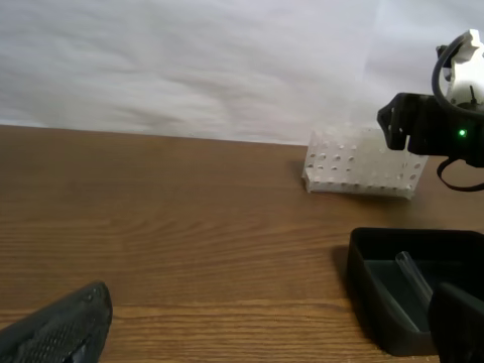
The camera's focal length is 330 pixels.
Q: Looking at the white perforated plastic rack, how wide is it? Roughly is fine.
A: 4 inches.
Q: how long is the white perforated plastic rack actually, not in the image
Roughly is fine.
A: 7 inches.
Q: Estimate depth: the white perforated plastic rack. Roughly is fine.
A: 19 inches.
